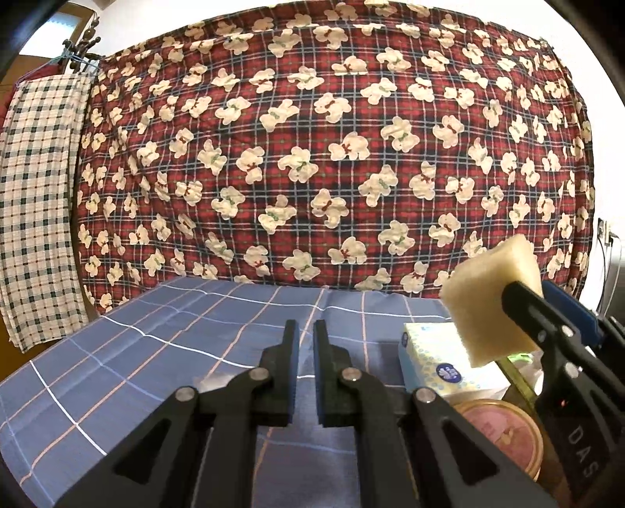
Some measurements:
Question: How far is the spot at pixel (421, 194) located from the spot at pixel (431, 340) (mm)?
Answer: Close to 303 mm.

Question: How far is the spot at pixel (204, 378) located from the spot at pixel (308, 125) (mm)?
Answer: Close to 441 mm.

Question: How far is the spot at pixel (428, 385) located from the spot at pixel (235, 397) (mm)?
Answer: Close to 168 mm.

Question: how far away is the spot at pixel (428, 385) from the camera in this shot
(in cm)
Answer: Estimated at 16.2 cm.

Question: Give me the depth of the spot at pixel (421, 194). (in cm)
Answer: That's 41.1 cm.

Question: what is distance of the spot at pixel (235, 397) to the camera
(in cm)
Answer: I'd say 6.6 cm.

